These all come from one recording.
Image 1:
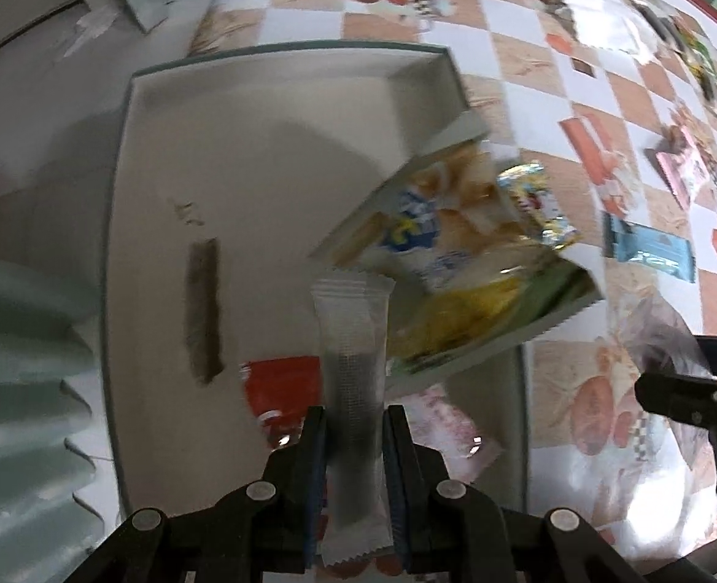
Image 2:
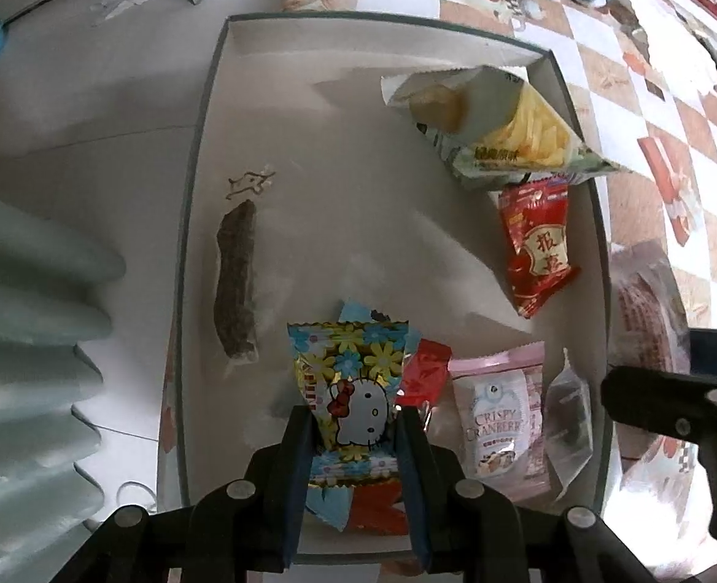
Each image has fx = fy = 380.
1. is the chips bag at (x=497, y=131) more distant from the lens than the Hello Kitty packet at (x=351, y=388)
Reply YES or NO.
YES.
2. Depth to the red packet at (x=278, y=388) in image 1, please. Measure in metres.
0.17 metres from the camera.
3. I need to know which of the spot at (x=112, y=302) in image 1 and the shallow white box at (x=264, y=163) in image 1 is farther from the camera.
The more distant is the shallow white box at (x=264, y=163) in image 1.
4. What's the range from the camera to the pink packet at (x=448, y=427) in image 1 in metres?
0.17 metres or so.
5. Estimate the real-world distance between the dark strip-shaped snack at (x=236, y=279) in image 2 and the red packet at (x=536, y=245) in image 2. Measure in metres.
About 0.14 metres apart.
